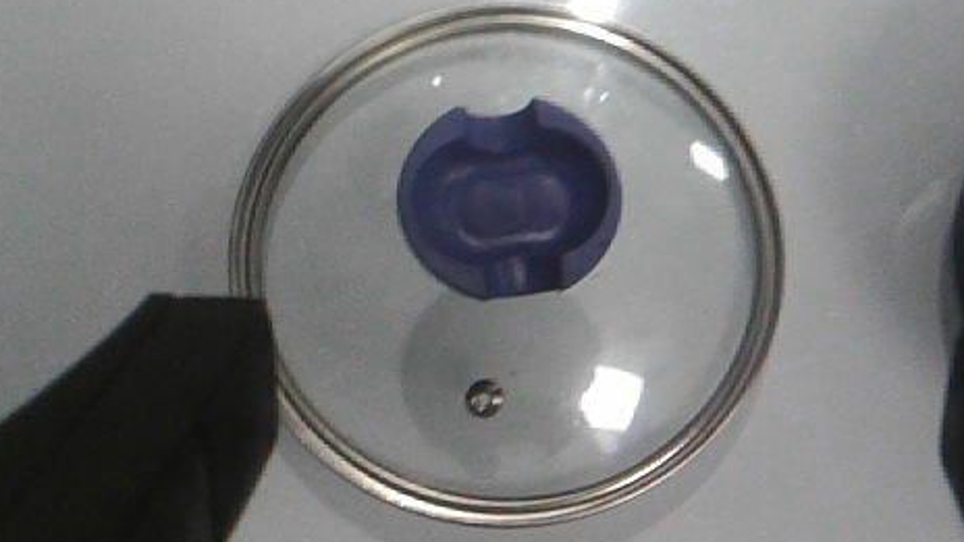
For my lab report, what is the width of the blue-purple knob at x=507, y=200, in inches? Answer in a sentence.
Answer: Edge to edge, the blue-purple knob at x=507, y=200 spans 2.3 inches.
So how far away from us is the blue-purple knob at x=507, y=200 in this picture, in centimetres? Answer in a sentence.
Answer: The range from the camera to the blue-purple knob at x=507, y=200 is 28.5 centimetres.
